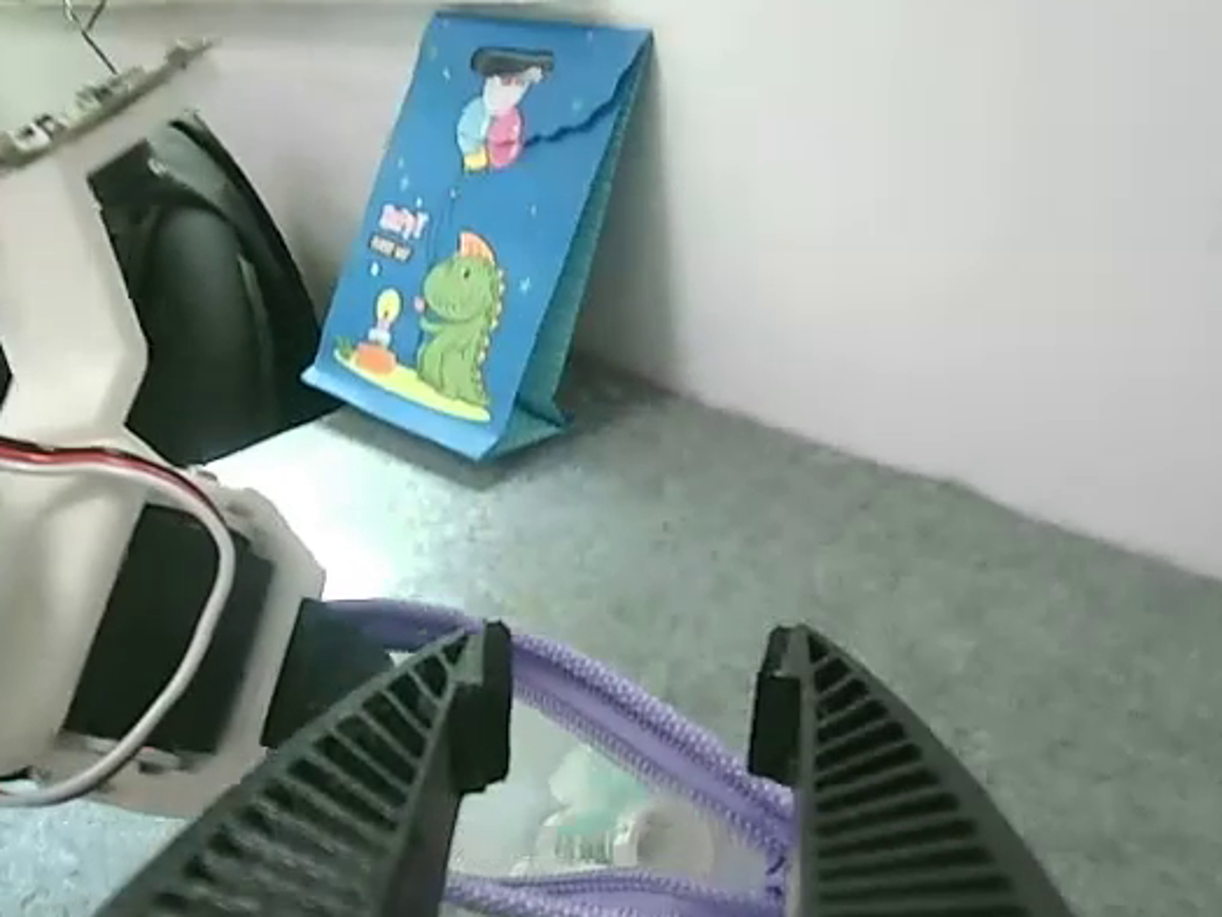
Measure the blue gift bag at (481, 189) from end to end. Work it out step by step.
Physical size ≈ 27.9 cm
Opposite edges: (425, 437), (520, 19)
Apparent size = sqrt((520 - 425)^2 + (437 - 19)^2) = 429 px
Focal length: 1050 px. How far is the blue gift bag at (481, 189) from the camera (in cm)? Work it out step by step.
Depth = focal length * physical size / apparent size = 1050 * 27.9 / 429 = 68.3 cm
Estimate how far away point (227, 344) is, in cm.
84.4
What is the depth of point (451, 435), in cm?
65.0
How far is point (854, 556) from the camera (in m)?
0.522
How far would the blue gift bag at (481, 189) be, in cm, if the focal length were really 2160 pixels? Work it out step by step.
Depth = focal length * physical size / apparent size = 2160 * 27.9 / 429 = 140.5 cm
